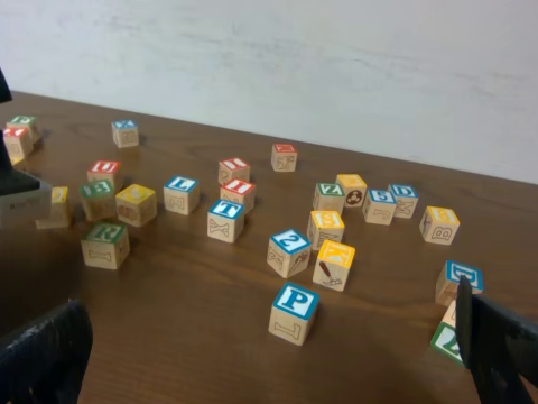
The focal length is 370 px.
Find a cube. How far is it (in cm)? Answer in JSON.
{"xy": [295, 301], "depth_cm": 27.8}
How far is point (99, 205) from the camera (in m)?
0.375
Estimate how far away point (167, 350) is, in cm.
26.7
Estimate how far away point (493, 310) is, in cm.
8.3
